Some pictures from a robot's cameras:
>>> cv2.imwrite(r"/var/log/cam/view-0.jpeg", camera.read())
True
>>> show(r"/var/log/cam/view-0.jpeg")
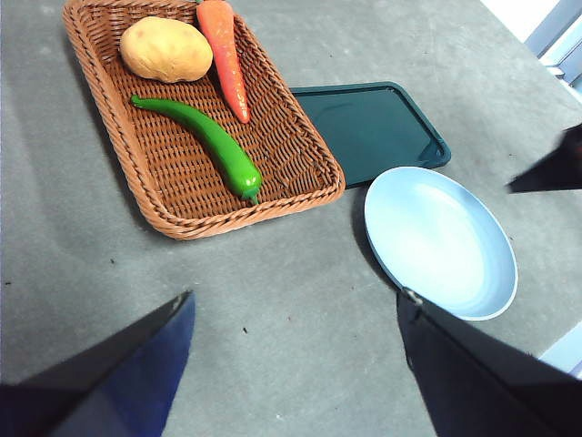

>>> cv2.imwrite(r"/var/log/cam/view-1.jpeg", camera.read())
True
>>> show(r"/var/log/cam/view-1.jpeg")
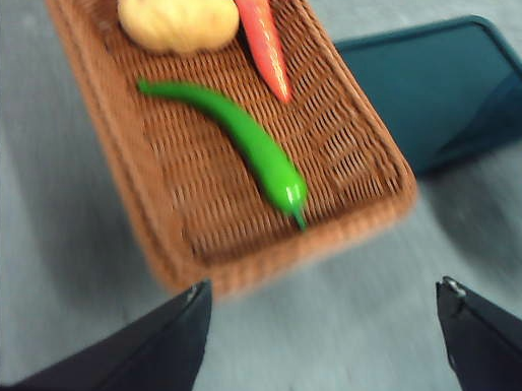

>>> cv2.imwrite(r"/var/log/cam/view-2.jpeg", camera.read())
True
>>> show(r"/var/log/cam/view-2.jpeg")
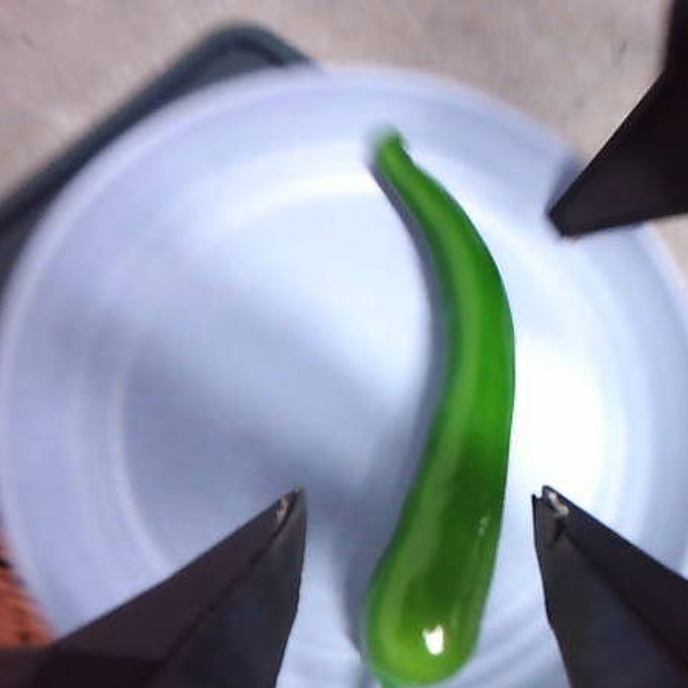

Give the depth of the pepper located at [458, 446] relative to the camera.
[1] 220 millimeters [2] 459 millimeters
[1]

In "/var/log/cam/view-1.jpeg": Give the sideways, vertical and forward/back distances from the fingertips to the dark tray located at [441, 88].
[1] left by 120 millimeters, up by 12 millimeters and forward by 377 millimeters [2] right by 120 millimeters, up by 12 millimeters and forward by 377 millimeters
[2]

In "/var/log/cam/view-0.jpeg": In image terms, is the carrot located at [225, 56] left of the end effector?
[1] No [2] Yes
[2]

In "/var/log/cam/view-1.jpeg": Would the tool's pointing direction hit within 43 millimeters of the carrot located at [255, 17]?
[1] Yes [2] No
[2]

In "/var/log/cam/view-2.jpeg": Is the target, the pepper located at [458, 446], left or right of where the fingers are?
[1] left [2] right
[2]

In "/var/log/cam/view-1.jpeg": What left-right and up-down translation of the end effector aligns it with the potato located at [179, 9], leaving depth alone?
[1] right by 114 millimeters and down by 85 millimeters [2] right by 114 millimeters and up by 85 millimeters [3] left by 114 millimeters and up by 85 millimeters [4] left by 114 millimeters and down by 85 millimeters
[3]

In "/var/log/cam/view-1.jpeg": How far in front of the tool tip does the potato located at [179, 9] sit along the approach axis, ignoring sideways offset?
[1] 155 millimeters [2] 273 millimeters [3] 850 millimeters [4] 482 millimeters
[2]

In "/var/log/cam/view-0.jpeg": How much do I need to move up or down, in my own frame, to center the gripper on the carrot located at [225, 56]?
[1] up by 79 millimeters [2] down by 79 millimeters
[1]

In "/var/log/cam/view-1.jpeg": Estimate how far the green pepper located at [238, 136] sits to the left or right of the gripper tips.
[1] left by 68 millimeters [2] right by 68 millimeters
[1]

